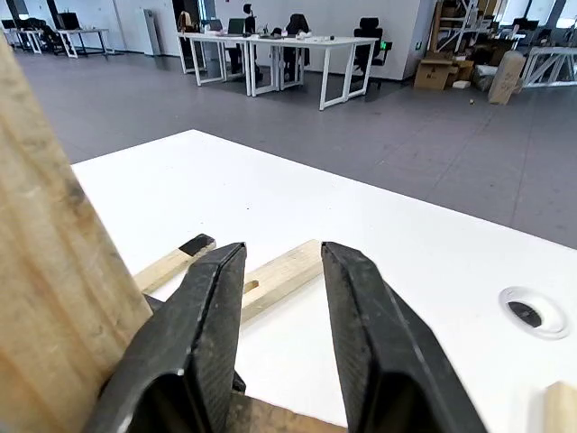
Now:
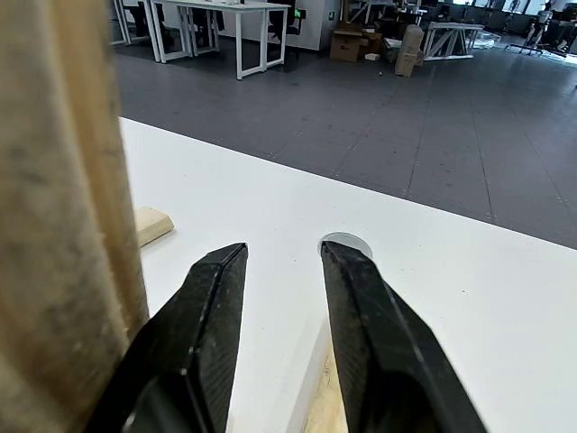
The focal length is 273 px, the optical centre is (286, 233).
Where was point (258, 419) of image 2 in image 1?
out of view
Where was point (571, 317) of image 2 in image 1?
out of view
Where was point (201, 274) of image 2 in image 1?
on the gripper
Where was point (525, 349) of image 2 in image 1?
out of view
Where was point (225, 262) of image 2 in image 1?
on the gripper
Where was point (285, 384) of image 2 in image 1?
out of view
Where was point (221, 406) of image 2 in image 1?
on the gripper
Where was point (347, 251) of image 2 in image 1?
on the gripper
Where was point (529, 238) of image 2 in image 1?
out of view
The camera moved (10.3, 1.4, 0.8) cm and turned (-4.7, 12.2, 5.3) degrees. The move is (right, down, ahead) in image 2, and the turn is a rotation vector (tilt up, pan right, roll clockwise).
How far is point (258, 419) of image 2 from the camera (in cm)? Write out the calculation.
In image 1: out of view, so can't triangulate
Estimated depth ≈ 17.4 cm
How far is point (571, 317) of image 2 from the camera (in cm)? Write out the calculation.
In image 1: out of view, so can't triangulate
Estimated depth ≈ 26.0 cm
